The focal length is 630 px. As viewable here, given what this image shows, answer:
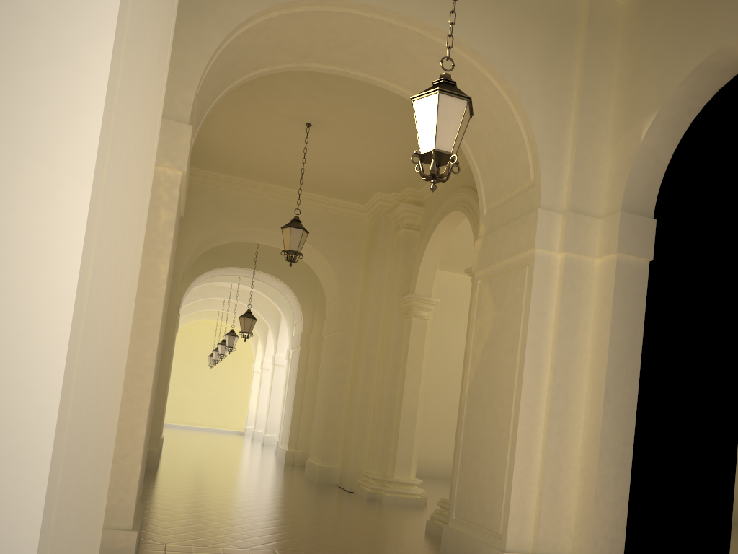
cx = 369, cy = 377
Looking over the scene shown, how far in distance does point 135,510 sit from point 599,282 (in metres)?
5.16

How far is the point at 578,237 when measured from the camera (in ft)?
21.8

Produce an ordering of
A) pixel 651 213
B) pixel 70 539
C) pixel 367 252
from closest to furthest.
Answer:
pixel 70 539
pixel 651 213
pixel 367 252

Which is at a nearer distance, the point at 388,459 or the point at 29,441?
the point at 29,441

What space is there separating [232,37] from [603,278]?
438 cm

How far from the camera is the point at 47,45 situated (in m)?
1.18

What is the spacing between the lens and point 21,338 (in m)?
1.15

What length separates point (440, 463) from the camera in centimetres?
2028

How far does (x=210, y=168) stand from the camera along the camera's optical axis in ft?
44.8

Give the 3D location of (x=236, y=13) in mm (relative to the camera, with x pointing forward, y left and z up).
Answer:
(5789, 1213, 3340)

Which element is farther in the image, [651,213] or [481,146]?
[481,146]

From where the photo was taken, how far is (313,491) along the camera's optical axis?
13053 mm

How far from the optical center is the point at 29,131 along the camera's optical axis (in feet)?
3.82

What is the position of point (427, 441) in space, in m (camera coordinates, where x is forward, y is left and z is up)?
(20.17, -1.85, -2.04)

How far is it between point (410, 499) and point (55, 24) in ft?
39.2

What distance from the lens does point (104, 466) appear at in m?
2.18

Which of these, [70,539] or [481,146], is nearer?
[70,539]

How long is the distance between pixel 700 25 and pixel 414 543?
660cm

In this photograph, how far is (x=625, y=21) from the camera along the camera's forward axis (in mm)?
6836

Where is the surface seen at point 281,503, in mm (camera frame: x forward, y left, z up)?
(10881, 1510, -2159)

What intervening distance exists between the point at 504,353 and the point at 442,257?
12395 mm

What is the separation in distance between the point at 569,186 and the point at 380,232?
768 centimetres

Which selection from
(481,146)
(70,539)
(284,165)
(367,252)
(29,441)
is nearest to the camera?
(29,441)
